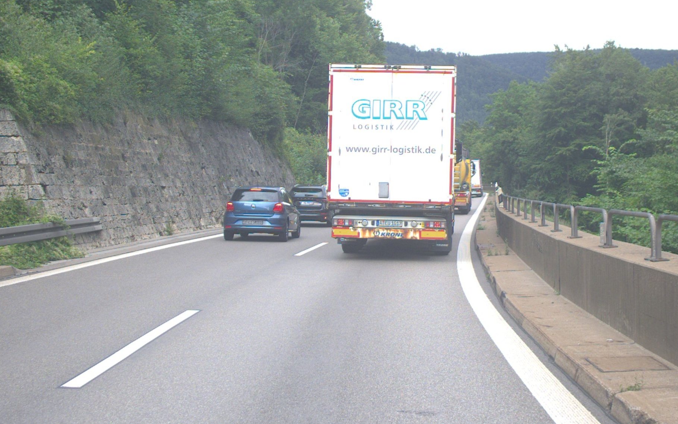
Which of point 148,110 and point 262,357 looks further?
point 148,110

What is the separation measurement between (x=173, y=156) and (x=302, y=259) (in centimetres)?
1299

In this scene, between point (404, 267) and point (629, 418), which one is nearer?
point (629, 418)

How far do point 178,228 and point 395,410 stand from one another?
27.6 m

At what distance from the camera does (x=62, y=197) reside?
26987 mm

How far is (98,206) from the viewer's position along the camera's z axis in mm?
29318

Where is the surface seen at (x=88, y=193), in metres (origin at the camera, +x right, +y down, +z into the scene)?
(-5.65, -0.41, 28.90)

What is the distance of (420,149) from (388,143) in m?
0.65

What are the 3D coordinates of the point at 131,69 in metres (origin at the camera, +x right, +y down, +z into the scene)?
(-5.93, -4.04, 36.50)

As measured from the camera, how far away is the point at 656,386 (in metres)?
8.94

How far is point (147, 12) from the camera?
44.5 m

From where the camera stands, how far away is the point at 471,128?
24.8m

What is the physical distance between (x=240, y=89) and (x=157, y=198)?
51.3ft

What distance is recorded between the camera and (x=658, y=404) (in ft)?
27.4

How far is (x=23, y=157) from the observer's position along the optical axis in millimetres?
26191

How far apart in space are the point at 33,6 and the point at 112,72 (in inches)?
104

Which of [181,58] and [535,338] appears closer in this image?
[535,338]

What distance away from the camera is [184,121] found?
1634 inches

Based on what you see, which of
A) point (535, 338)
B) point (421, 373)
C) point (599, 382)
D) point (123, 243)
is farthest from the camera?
point (123, 243)

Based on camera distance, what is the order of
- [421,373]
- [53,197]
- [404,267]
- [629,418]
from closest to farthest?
[629,418]
[421,373]
[404,267]
[53,197]

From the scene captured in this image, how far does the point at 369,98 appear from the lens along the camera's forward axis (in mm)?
24921

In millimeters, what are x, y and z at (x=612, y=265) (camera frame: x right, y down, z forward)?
(2727, 533, 12767)

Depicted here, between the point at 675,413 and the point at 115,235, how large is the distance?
22.9 metres
